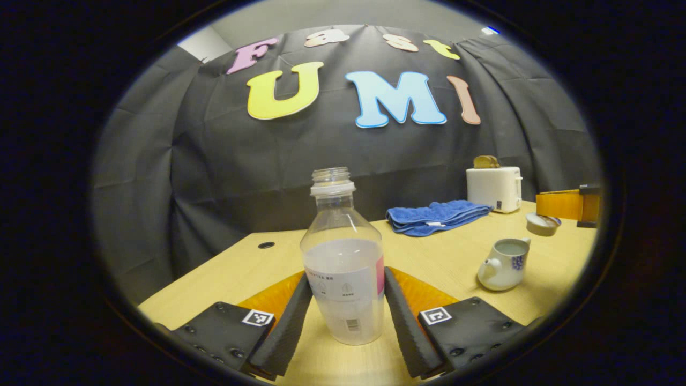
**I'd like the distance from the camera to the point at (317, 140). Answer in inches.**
about 22.2 in

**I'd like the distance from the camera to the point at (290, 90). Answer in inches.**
about 20.9 in

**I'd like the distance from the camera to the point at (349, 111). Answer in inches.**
about 21.7 in

